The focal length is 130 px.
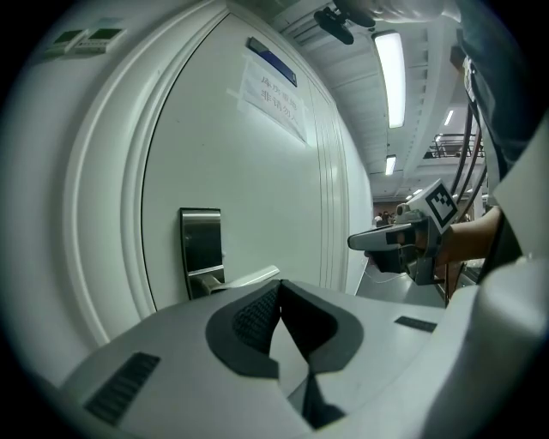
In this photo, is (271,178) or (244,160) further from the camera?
(271,178)

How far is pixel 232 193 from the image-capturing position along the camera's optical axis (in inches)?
9.95

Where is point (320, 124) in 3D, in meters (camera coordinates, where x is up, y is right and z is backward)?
(0.518, 0.244, -0.605)

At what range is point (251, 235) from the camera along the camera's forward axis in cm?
28.6

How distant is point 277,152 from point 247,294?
1.203 ft

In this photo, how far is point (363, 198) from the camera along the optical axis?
1.744m

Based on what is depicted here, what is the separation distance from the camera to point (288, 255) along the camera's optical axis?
15.22 inches

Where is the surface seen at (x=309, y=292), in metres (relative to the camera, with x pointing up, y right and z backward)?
(-0.051, 0.022, -0.079)

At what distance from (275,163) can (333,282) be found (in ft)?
2.438

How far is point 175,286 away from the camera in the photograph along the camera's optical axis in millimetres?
165

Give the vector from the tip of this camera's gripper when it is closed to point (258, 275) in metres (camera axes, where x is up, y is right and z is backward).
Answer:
(-0.051, -0.040, -0.111)

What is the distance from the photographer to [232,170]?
250mm

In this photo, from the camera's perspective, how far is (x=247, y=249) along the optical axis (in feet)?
0.911

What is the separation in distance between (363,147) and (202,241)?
2998 millimetres

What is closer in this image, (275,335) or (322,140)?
(275,335)

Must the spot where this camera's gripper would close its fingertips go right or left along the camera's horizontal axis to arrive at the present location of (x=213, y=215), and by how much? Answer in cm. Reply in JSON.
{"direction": "left", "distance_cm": 11.9}

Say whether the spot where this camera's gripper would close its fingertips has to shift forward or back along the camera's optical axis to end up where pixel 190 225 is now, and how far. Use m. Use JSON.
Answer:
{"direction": "forward", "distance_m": 0.075}

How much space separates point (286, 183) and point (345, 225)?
65.0cm

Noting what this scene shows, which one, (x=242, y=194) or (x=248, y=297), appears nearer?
(x=248, y=297)

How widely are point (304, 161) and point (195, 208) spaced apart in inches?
16.03

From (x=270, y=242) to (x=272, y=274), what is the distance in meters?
0.104

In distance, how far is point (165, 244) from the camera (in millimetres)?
161

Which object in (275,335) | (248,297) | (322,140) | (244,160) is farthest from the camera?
(322,140)

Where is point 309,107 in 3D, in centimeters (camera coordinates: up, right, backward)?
(55.6, 16.5, -52.3)

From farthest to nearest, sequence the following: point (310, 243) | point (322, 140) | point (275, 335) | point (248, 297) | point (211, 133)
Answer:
point (322, 140), point (310, 243), point (275, 335), point (211, 133), point (248, 297)

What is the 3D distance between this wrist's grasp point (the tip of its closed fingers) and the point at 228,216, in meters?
0.179

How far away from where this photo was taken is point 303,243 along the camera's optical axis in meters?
0.449
